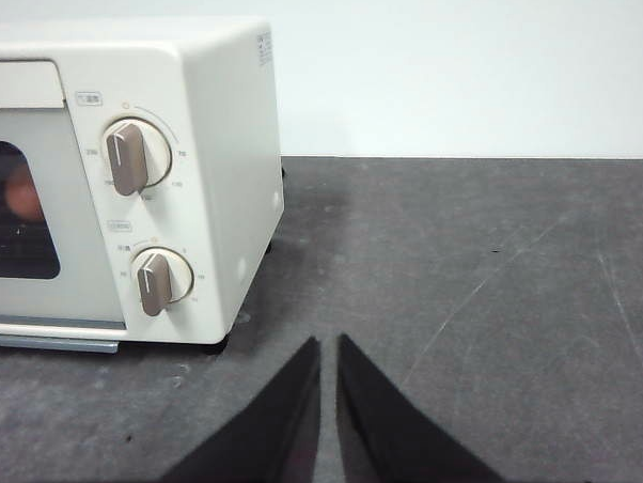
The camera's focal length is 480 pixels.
Operator: What's the range from the camera to the surface at (550,146)? In cm, please.
Robot: 70.7 centimeters
Operator: What is the distance between the surface at (362,191) and the surface at (625,421), measured point to point? In cm, please.
Robot: 38.8 centimeters
Operator: What is the distance between the camera and the surface at (255,316)? In cm, please.
Robot: 38.0 centimeters
Operator: Note to self: check how much farther the surface at (555,168) is from the camera than the surface at (234,279). In cm, please.
Robot: 36.1 centimeters
Operator: I want the one farther from the camera, the surface at (362,191) or the surface at (59,435).
Robot: The surface at (362,191)
Operator: Find the distance between the surface at (234,279) and the surface at (59,435). In cm, please.
Robot: 13.3 centimeters
Operator: Find the distance between the surface at (625,421) and the camera. In cm, please.
Robot: 28.6 centimeters
